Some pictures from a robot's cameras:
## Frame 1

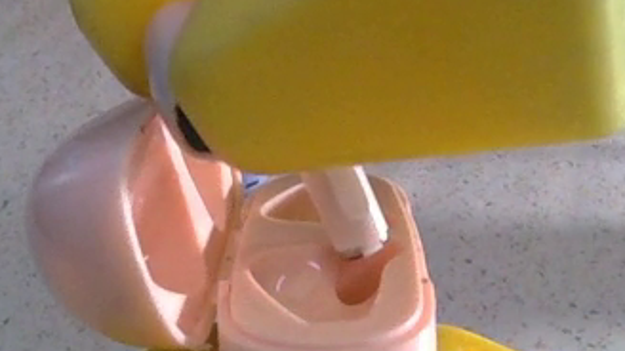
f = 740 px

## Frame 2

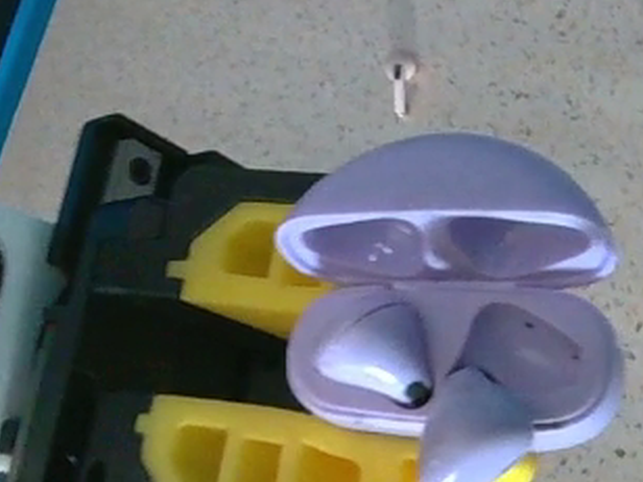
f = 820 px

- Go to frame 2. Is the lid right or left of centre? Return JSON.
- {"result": "right"}
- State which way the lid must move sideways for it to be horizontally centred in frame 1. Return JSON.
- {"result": "right"}
